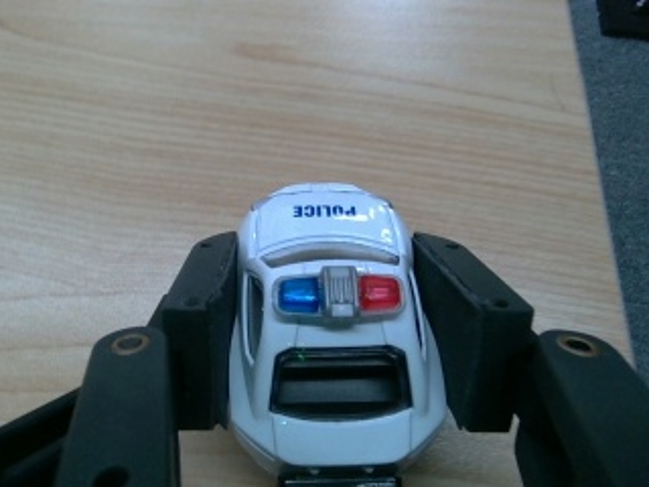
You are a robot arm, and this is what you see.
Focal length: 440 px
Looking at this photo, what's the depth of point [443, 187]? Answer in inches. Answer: Approximately 5.2 inches.
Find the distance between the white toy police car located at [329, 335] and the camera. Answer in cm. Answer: Depth: 8.1 centimetres.
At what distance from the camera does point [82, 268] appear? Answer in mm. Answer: I'd estimate 115 millimetres.
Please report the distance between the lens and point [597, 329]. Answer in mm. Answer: Looks like 118 millimetres.
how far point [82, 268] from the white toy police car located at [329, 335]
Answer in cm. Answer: About 7.6 centimetres apart.
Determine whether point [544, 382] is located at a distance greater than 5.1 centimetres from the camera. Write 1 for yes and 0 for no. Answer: 1
